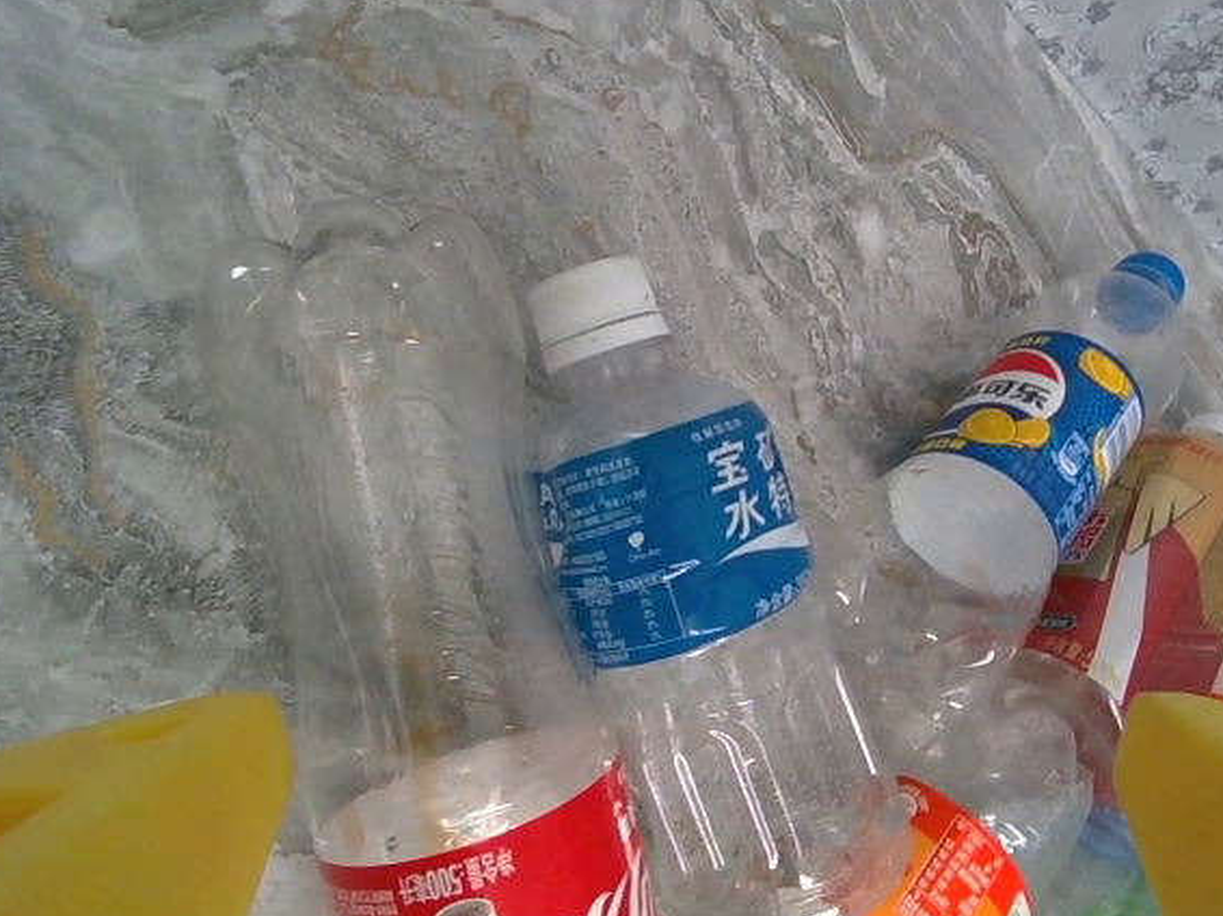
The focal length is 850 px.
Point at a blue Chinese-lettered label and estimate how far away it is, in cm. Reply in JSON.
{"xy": [675, 530], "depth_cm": 18.0}
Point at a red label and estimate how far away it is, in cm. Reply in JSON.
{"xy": [565, 876], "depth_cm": 15.1}
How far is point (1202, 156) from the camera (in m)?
0.456
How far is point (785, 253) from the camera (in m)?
0.290
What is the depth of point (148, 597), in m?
0.175
